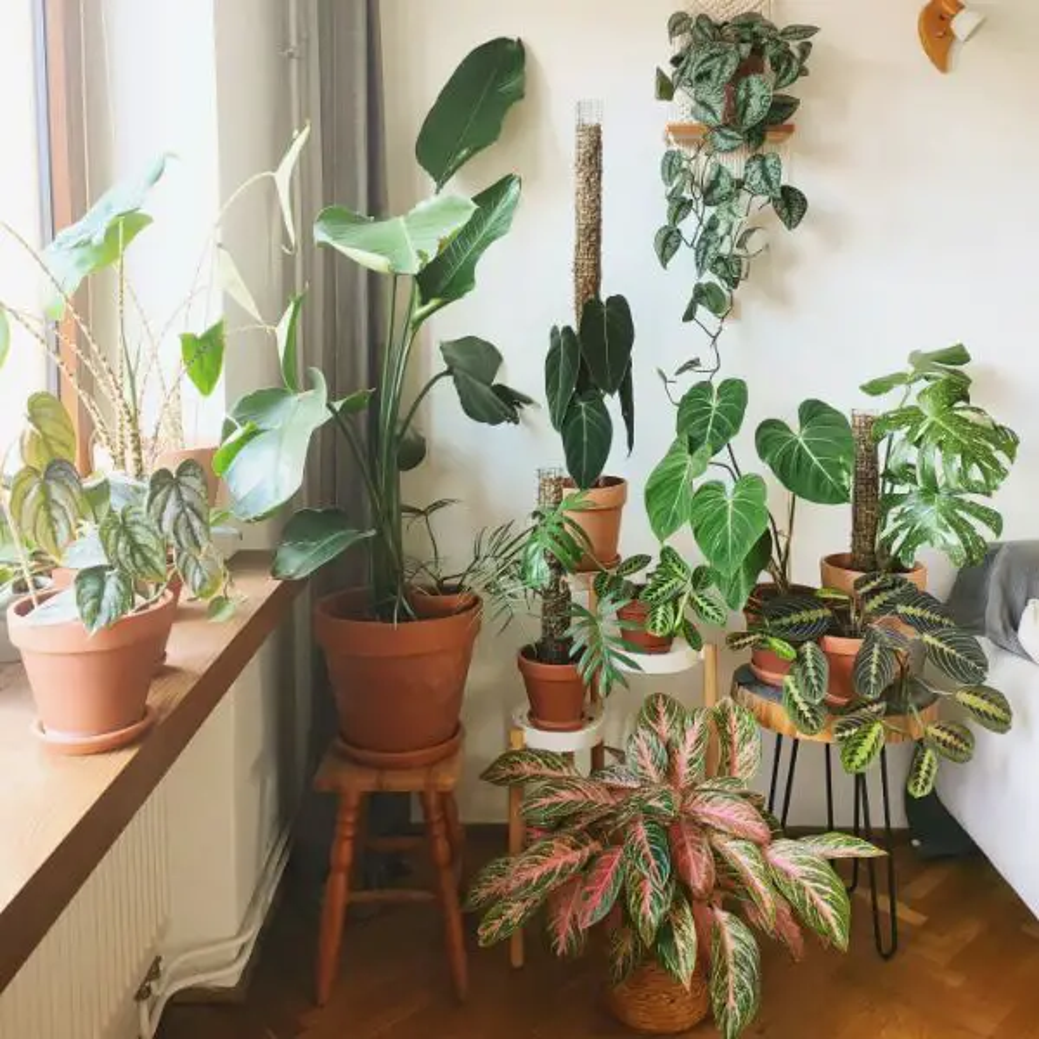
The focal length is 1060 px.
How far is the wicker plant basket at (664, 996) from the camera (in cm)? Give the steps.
Opposite edges: (609, 998), (709, 998)
Physical size ≈ 17.6 cm
Size in pixels = 709 − 609 = 100 px
Distance from the camera = focal length × physical size / size in pixels = 1060 × 17.6 / 100 = 186.6 cm
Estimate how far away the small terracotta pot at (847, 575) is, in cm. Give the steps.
Opposite edges: (819, 569), (926, 585)
Physical size ≈ 21.5 cm
Size in pixels = √((926 − 819)² + (585 − 569)²) = 108 px
Distance from the camera = focal length × physical size / size in pixels = 1060 × 21.5 / 108 = 211.0 cm
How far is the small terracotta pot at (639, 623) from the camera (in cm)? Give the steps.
Opposite edges: (626, 603), (667, 652)
Physical size ≈ 12.4 cm
Size in pixels = √((667 − 626)² + (652 − 603)²) = 64 px
Distance from the camera = focal length × physical size / size in pixels = 1060 × 12.4 / 64 = 205.4 cm
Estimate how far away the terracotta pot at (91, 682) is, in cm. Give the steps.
Opposite edges: (7, 623), (172, 623)
Physical size ≈ 17.5 cm
Size in pixels = 172 − 7 = 165 px
Distance from the camera = focal length × physical size / size in pixels = 1060 × 17.5 / 165 = 112.4 cm
